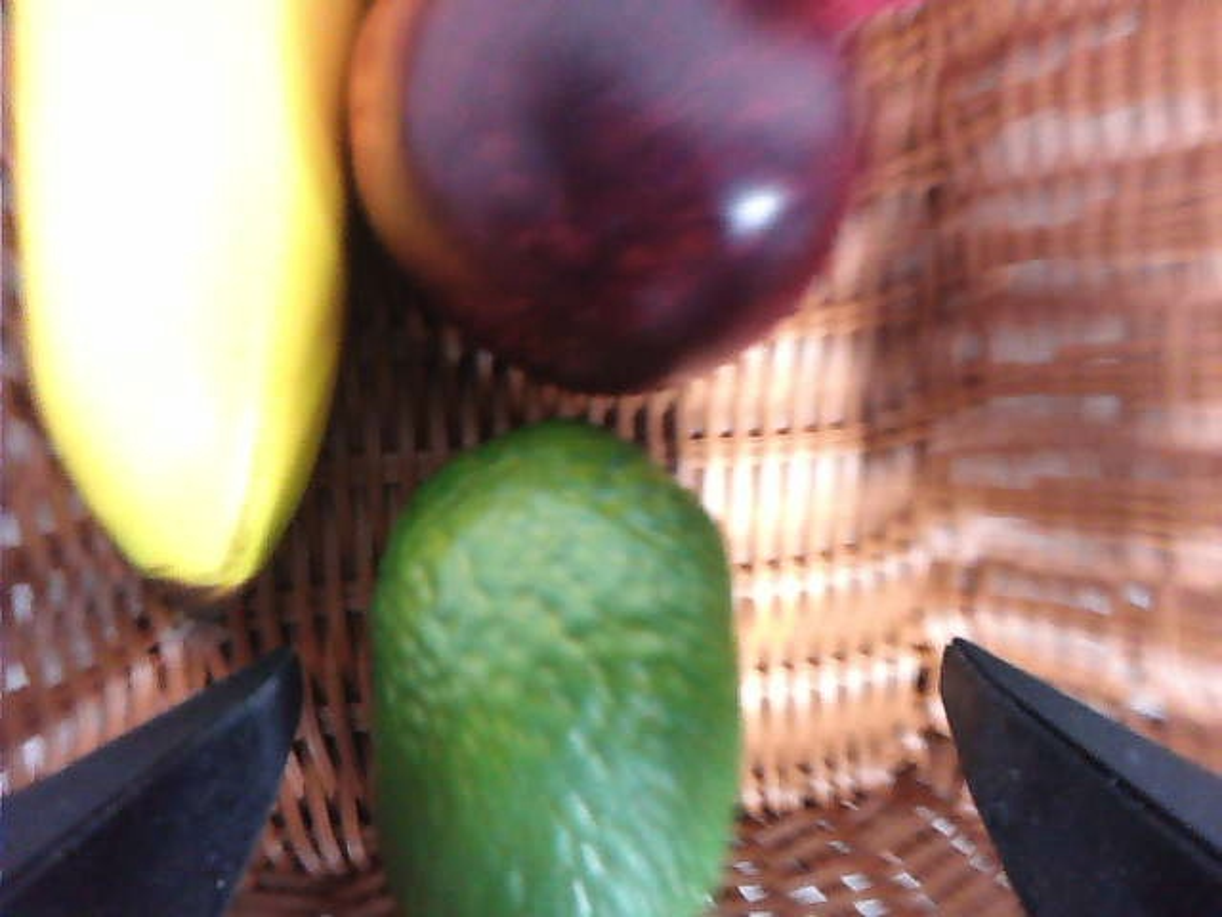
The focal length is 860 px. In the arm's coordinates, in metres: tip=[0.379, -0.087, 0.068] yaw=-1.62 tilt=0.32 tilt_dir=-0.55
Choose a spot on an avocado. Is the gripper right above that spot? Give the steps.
Avocado: pixel (552, 688)
Where the gripper would land: (632, 667)
Offset right in the image ≈ -0.013 m
Offset up in the image ≈ 0.004 m
Image right, in the arm's axes = (cos(yaw), sin(yaw)) = (cos(-1.62), sin(-1.62)) = (-0.049, -0.999)
Image up, in the arm's axes = (-sin(yaw), cos(yaw)) = (0.999, -0.049)
Move = offset right × image right + offset up × image up = -0.013 × (-0.049, -0.999) + 0.004 × (0.999, -0.049) = (0.005, 0.013) m
Goal = tip + move = (0.379, -0.087) + (0.005, 0.013) = (0.384, -0.074) m
Length of the move = √(0.005² + 0.013²) = 0.014 m
Lined up (within 0.02 m)? 0.014 < 0.02, so yes
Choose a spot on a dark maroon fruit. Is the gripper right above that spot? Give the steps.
Dark maroon fruit: pixel (611, 170)
Where the gripper would land: (632, 667)
Offset right in the image ≈ -0.007 m
Offset up in the image ≈ 0.063 m
Image right, in the arm's axes = (cos(yaw), sin(yaw)) = (cos(-1.62), sin(-1.62)) = (-0.049, -0.999)
Image up, in the arm's axes = (-sin(yaw), cos(yaw)) = (0.999, -0.049)
Move = offset right × image right + offset up × image up = -0.007 × (-0.049, -0.999) + 0.063 × (0.999, -0.049) = (0.063, 0.004) m
Goal = tip + move = (0.379, -0.087) + (0.063, 0.004) = (0.442, -0.083) m
Length of the move = √(0.063² + 0.004²) = 0.063 m
Lined up (within 0.02 m)? 0.063 ≥ 0.02, so no
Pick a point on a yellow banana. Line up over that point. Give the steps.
Yellow banana: pixel (182, 287)
Where the gripper would land: (632, 667)
Offset right in the image ≈ -0.057 m
Offset up in the image ≈ 0.052 m
Image right, in the arm's axes = (cos(yaw), sin(yaw)) = (cos(-1.62), sin(-1.62)) = (-0.049, -0.999)
Image up, in the arm's axes = (-sin(yaw), cos(yaw)) = (0.999, -0.049)
Move = offset right × image right + offset up × image up = -0.057 × (-0.049, -0.999) + 0.052 × (0.999, -0.049) = (0.055, 0.054) m
Goal = tip + move = (0.379, -0.087) + (0.055, 0.054) = (0.434, -0.033) m
Length of the move = √(0.055² + 0.054²) = 0.077 m
Already lined up (within 0.02 m)? 0.077 ≥ 0.02, so no
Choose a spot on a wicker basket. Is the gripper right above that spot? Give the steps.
Wicker basket: pixel (991, 383)
Where the gripper would land: (632, 667)
Offset right in the image ≈ 0.066 m
Offset up in the image ≈ 0.040 m
Image right, in the arm's axes = (cos(yaw), sin(yaw)) = (cos(-1.62), sin(-1.62)) = (-0.049, -0.999)
Image up, in the arm's axes = (-sin(yaw), cos(yaw)) = (0.999, -0.049)
Move = offset right × image right + offset up × image up = 0.066 × (-0.049, -0.999) + 0.040 × (0.999, -0.049) = (0.037, -0.068) m
Goal = tip + move = (0.379, -0.087) + (0.037, -0.068) = (0.416, -0.155) m
Length of the move = √(0.037² + (-0.068)²) = 0.077 m
Lined up (within 0.02 m)? 0.077 ≥ 0.02, so no
